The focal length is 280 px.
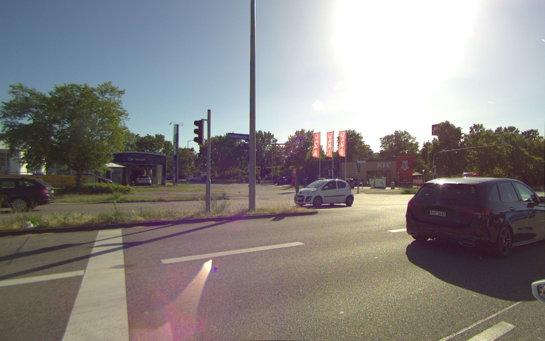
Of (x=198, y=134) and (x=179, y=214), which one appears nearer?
(x=179, y=214)

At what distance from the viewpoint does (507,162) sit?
6162 cm

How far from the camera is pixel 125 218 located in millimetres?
7816

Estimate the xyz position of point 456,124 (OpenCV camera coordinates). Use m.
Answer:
(30.56, -7.71, 47.06)

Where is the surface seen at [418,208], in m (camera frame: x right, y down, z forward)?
(2.88, 0.69, 5.60)

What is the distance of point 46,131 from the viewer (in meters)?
21.2

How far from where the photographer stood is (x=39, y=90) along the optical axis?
20.8 m

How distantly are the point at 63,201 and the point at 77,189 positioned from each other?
750 millimetres

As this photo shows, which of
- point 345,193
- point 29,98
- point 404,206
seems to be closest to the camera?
point 404,206

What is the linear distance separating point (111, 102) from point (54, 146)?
17.2ft

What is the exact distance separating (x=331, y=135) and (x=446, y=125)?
20.1m

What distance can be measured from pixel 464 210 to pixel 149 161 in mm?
37847

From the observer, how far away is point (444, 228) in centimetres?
514

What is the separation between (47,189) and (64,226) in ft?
24.6

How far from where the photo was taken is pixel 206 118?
951 cm

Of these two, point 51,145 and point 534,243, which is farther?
point 51,145

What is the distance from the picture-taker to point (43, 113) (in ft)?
63.9

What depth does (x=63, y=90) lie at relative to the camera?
65.6ft

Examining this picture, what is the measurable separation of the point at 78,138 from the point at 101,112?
7.75ft

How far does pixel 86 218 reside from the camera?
7407 millimetres

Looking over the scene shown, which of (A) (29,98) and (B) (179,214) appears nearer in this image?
(B) (179,214)

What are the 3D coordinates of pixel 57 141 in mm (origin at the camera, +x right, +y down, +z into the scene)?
(-15377, -2108, 19772)

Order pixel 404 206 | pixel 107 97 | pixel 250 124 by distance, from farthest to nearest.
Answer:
pixel 107 97, pixel 250 124, pixel 404 206
